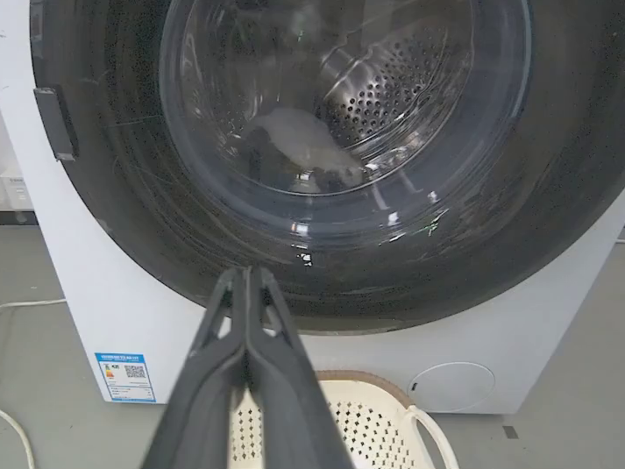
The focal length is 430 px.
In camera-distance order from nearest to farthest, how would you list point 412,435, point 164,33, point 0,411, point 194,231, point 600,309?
1. point 164,33
2. point 194,231
3. point 412,435
4. point 0,411
5. point 600,309

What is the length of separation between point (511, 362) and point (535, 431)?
0.552ft

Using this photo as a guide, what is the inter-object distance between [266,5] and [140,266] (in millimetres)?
273

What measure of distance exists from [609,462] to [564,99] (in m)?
0.552

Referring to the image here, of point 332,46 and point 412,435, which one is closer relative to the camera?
point 332,46

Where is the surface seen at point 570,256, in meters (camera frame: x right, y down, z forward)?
(0.269, 0.024, 0.484)

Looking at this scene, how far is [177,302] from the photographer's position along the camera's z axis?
1.633 feet

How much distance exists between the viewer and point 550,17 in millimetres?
337

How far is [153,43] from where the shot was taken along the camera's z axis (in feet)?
1.141

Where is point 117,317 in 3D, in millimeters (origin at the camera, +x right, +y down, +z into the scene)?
(-245, 105, 505)

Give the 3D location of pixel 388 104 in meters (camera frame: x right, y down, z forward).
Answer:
(0.072, -0.125, 0.433)

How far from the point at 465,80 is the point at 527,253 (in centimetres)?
16.9

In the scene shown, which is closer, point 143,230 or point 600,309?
point 143,230

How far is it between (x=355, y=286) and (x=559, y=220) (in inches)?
7.35

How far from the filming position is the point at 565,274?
49.9cm

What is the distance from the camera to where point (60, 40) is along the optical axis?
0.313 m

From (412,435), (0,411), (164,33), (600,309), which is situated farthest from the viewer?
(600,309)

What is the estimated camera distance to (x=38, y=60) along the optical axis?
0.317m

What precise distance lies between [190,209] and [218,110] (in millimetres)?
100

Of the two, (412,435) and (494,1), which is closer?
(494,1)

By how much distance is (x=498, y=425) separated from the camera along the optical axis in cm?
66.7

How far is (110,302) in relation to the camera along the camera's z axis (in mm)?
492

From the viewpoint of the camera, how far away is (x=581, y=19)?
330mm
